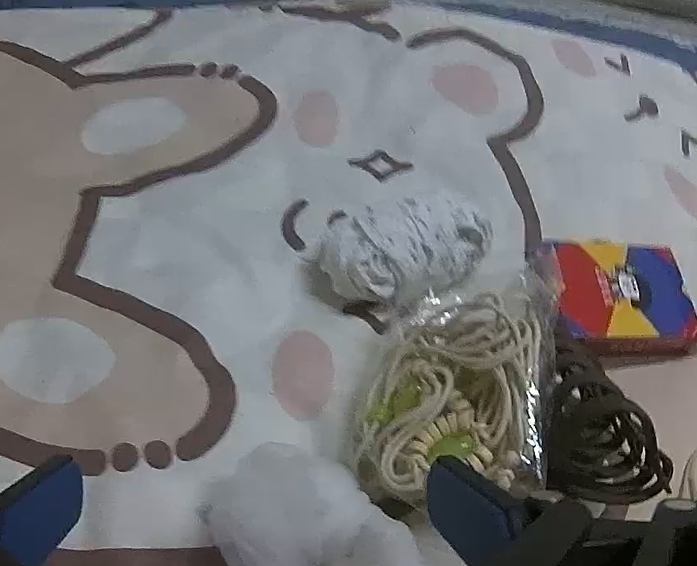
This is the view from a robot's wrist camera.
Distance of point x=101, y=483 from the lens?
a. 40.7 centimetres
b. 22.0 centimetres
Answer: b
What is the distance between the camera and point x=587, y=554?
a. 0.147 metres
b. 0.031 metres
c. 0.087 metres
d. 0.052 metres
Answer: c
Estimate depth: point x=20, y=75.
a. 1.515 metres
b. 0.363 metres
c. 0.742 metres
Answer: b
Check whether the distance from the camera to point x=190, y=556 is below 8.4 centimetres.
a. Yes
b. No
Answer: b
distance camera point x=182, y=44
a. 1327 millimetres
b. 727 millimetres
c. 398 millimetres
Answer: c
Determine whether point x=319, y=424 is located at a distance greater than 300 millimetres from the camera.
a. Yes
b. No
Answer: b
